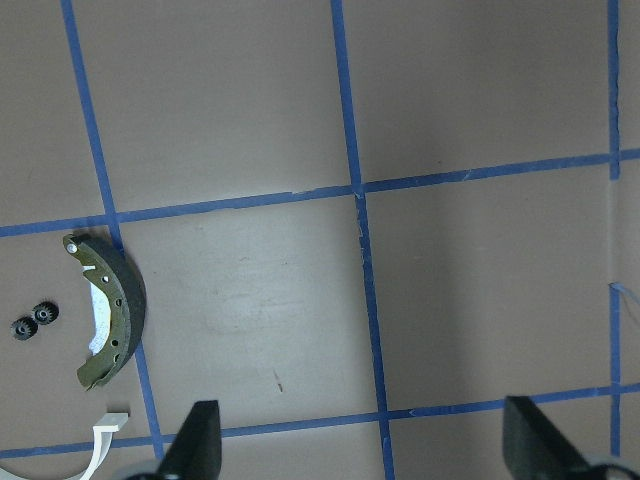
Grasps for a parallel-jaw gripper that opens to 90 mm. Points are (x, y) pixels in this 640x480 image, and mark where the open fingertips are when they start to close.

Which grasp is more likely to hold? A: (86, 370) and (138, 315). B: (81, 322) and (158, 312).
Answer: B

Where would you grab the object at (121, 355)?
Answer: [[84, 309], [152, 309]]

